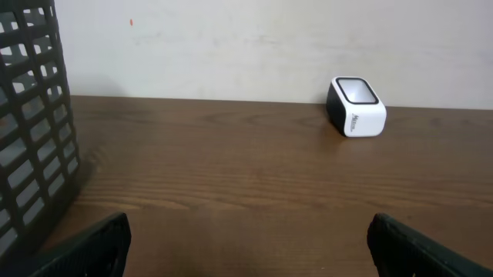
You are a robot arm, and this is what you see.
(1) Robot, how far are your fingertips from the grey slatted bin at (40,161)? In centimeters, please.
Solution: 23.3
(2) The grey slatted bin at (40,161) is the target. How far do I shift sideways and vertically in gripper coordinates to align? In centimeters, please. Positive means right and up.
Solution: [-19.1, -4.7]
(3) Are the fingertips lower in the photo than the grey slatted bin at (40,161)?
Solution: yes
